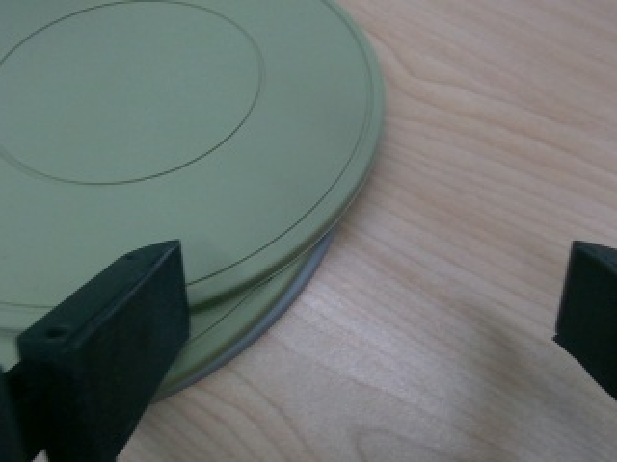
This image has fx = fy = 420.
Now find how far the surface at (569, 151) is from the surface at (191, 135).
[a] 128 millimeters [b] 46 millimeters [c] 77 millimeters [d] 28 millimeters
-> a
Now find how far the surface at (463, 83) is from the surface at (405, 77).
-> 23 millimeters
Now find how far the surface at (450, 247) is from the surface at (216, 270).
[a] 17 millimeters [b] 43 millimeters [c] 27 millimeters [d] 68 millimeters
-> d
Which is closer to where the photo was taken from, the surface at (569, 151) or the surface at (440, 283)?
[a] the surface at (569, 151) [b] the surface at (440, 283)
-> b
